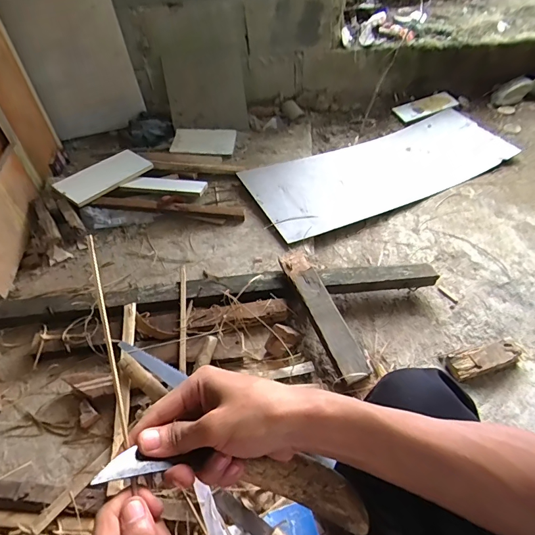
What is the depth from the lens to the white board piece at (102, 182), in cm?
126.1
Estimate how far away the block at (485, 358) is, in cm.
91.5
